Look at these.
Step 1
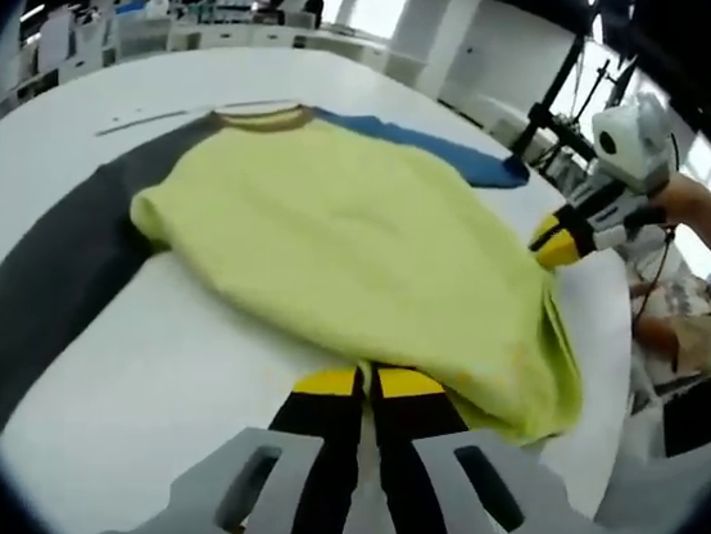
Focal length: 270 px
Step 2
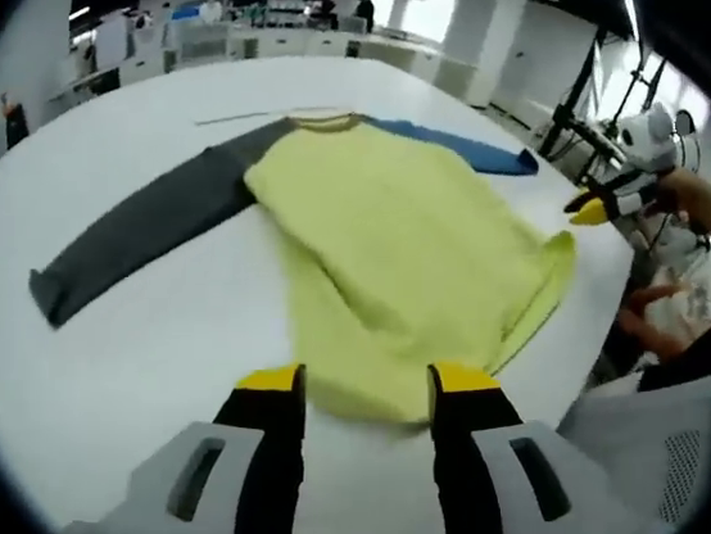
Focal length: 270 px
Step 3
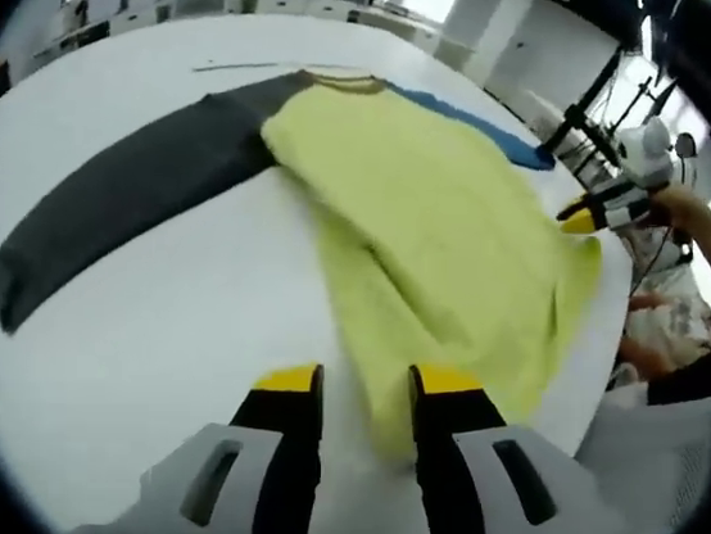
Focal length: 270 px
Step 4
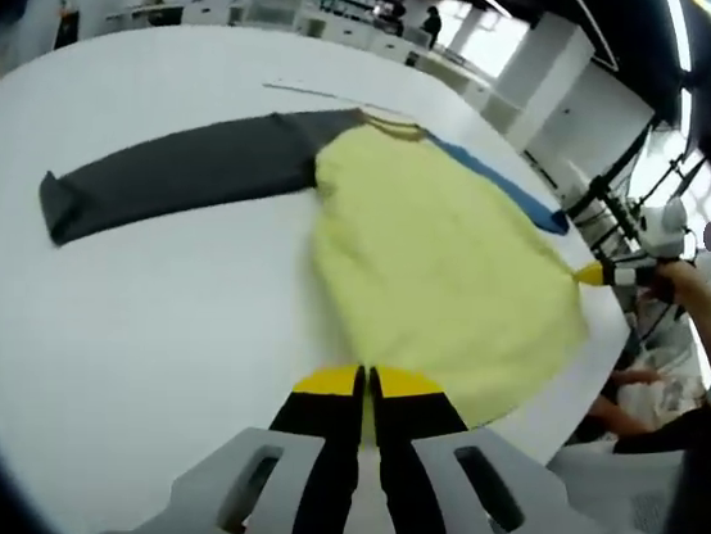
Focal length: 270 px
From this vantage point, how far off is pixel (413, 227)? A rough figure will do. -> Estimated at 251 millimetres.
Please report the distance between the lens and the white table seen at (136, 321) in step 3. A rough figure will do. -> Its depth is about 105 millimetres.
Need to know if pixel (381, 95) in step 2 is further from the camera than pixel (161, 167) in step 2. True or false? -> true
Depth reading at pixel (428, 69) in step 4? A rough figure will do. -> Pixel (428, 69) in step 4 sits about 2548 millimetres away.
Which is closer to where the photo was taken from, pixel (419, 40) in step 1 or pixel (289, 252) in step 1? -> Pixel (289, 252) in step 1.
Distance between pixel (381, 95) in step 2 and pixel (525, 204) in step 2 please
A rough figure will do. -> Around 426 millimetres, point to point.
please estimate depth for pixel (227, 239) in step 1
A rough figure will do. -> The camera is 136 millimetres from pixel (227, 239) in step 1.
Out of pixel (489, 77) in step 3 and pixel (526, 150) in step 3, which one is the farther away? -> The farther one is pixel (489, 77) in step 3.
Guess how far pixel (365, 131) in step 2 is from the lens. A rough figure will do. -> It's 389 millimetres away.
